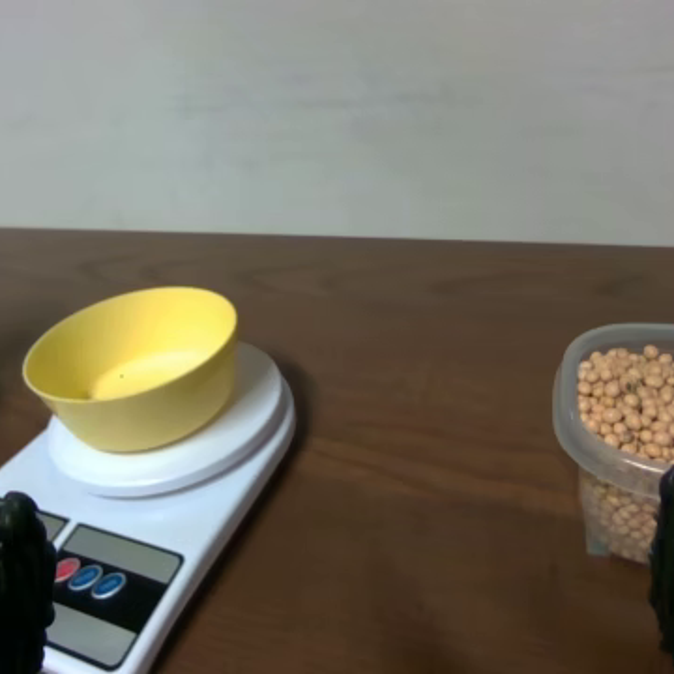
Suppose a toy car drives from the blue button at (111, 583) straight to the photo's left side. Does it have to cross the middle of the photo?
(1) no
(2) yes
1
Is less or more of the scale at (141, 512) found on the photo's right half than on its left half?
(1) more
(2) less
2
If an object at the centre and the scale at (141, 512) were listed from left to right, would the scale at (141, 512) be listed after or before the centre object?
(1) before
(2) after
1
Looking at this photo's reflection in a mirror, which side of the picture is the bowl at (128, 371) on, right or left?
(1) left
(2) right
2
